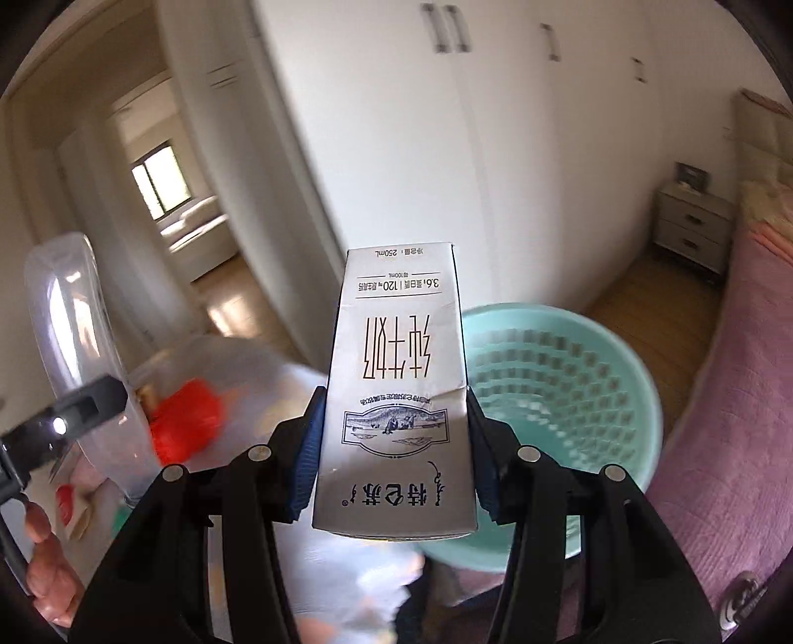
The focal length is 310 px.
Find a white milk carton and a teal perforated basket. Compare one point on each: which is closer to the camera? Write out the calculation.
White milk carton: at (399, 391), depth ≈ 10.5 cm
Teal perforated basket: at (560, 387), depth ≈ 32.0 cm
Comparison: 10.5 < 32.0
Answer: white milk carton
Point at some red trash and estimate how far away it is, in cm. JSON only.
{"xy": [185, 425], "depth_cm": 22.6}
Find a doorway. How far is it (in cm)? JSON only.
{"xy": [164, 188], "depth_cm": 335.5}
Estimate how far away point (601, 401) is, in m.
0.259
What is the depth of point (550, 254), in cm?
84.8
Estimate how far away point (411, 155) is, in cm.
48.9
